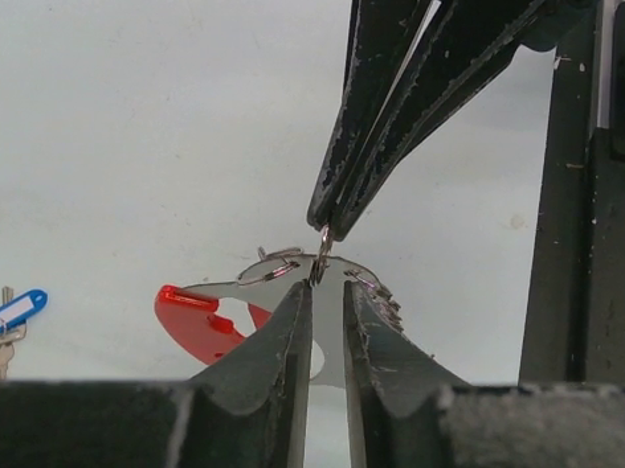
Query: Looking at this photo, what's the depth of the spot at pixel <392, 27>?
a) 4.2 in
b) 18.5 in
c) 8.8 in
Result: a
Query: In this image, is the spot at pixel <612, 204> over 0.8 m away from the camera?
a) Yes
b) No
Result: b
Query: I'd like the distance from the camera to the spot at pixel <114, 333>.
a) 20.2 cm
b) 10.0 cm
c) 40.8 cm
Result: c
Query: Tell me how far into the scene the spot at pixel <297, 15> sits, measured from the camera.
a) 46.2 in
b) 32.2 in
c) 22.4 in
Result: c
